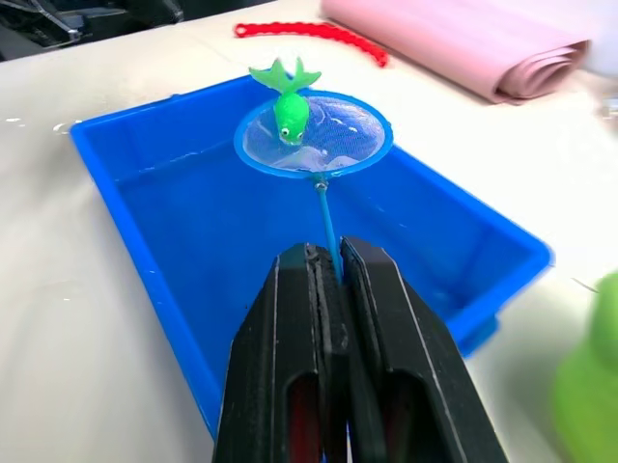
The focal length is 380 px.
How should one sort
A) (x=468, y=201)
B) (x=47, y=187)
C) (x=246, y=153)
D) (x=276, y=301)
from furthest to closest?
(x=47, y=187)
(x=468, y=201)
(x=246, y=153)
(x=276, y=301)

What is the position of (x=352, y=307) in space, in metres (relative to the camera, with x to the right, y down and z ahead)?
(0.008, 0.015, 0.070)

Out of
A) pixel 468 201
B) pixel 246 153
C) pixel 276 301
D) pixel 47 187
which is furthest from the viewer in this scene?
pixel 47 187

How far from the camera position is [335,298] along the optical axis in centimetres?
7.0

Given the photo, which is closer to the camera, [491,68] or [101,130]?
[101,130]

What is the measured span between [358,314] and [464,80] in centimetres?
53.4

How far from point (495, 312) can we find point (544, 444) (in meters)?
0.077

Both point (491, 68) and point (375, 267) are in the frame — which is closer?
point (375, 267)

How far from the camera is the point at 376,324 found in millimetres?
62

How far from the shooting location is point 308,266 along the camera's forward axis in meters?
0.074

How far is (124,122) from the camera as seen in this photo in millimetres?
312

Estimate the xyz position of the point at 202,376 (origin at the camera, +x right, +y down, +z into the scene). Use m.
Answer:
(-0.047, 0.065, 0.164)

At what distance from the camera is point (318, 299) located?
0.068m

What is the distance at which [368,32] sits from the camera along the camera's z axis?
0.631 metres

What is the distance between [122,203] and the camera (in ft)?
0.823

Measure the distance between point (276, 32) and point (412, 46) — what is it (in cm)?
24.5

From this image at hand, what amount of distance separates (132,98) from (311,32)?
1.087 ft

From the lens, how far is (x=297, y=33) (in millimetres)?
668

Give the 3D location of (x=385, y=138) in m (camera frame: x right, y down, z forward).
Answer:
(0.036, -0.042, 0.179)

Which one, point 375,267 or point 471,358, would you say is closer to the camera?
point 375,267

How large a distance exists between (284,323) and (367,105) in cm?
15.7

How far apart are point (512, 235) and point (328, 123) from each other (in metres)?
0.131

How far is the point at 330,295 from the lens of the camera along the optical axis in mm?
70
